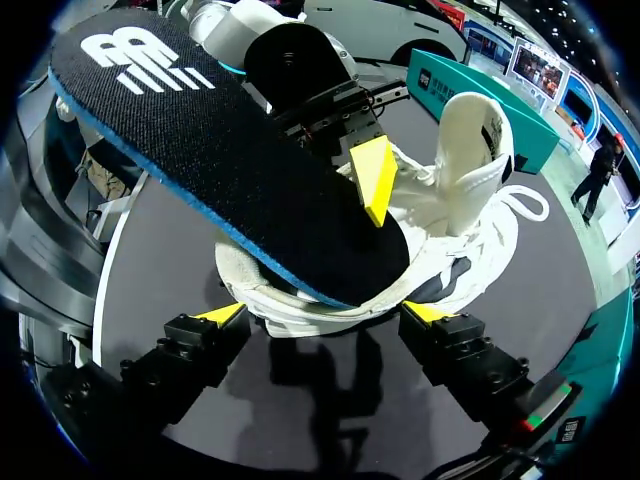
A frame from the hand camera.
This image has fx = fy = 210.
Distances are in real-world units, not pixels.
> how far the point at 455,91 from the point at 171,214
55.0 cm
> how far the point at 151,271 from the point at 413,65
71.6 cm
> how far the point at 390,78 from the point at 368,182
69.9 cm
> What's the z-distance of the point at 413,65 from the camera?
41.3 cm
